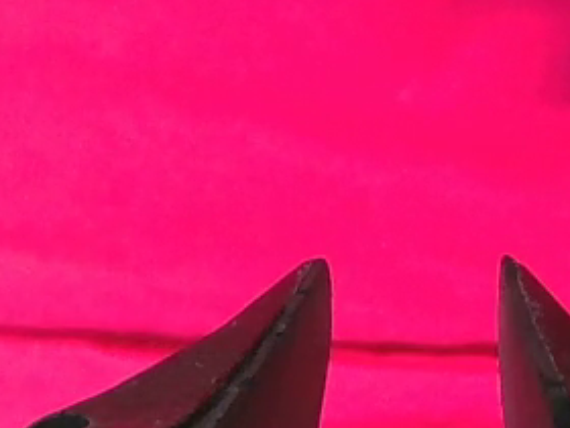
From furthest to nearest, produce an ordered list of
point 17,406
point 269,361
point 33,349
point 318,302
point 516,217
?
point 17,406, point 33,349, point 516,217, point 318,302, point 269,361

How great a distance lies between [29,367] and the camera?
0.297 metres

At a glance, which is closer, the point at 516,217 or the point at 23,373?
the point at 516,217

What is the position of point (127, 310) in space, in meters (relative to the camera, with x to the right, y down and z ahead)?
(-0.047, 0.029, 0.260)

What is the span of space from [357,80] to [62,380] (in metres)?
0.170

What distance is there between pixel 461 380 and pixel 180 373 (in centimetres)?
14.7

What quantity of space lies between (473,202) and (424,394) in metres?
0.073

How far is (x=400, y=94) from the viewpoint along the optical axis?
0.584 ft

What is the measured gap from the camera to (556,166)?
17.5 cm

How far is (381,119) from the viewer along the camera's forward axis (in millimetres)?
184

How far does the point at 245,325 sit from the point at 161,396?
0.026 m

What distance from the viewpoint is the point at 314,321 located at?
0.438ft

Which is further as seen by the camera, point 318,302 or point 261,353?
point 318,302

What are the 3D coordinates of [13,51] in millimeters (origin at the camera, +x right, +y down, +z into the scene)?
(-64, -39, 207)

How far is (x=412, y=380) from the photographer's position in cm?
23.4

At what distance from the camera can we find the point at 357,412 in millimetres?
250

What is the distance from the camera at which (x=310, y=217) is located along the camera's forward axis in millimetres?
211

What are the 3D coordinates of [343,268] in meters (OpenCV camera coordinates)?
(0.016, 0.015, 0.218)

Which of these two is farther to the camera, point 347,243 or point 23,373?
point 23,373

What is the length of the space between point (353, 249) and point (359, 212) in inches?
0.52

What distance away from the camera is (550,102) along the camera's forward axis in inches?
6.54

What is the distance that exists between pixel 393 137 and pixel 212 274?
3.00 inches

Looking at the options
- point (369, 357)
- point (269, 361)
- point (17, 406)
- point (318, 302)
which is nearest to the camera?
point (269, 361)
